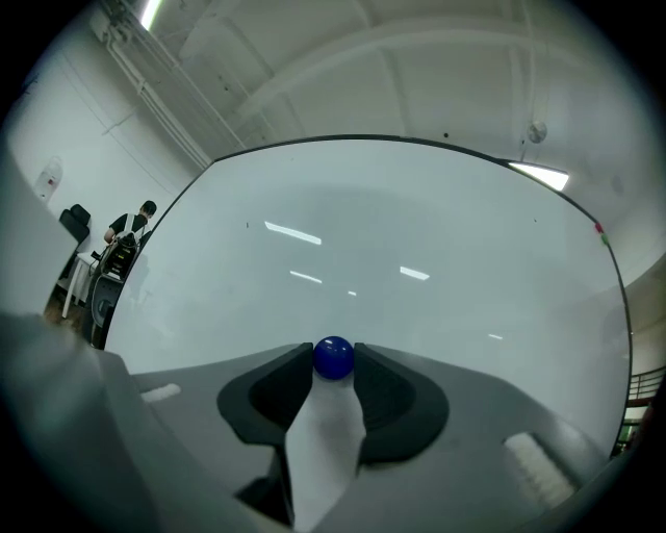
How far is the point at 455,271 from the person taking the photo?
0.112 meters

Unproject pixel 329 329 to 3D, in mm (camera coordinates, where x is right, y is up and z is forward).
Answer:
(-3, -46, 110)

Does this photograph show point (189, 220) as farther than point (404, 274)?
Yes

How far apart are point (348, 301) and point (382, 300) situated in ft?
0.085

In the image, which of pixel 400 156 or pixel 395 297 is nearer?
pixel 395 297

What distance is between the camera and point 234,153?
1.297 feet

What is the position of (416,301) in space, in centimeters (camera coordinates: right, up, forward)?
(6.2, -2.6, 10.8)

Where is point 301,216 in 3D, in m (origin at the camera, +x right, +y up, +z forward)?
(-0.037, 0.058, 0.175)

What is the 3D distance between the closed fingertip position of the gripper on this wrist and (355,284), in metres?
0.048

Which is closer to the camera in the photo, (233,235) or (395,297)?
(395,297)

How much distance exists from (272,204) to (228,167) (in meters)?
0.307

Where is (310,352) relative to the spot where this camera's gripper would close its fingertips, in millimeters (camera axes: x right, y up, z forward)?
(-9, -8, -5)

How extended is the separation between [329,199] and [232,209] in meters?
0.159

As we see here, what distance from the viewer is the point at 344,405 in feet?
0.270

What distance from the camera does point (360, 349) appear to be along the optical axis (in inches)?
3.84

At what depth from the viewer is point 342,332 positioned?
10.7 centimetres

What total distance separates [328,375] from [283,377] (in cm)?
4.2

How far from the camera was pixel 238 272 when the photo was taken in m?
0.151

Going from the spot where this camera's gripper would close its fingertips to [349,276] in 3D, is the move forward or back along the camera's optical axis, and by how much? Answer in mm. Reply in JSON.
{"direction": "forward", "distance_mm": 21}

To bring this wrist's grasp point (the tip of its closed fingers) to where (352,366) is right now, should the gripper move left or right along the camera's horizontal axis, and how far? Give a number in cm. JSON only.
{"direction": "right", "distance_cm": 2.1}

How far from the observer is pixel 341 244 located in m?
0.145

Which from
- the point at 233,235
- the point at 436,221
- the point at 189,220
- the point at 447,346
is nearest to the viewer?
the point at 447,346

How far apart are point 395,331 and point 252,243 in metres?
0.168

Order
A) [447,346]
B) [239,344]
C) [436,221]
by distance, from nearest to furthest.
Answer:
[447,346], [239,344], [436,221]

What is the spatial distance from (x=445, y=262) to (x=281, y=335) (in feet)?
0.483

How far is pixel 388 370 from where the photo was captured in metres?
0.069

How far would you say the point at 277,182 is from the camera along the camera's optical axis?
0.743 ft
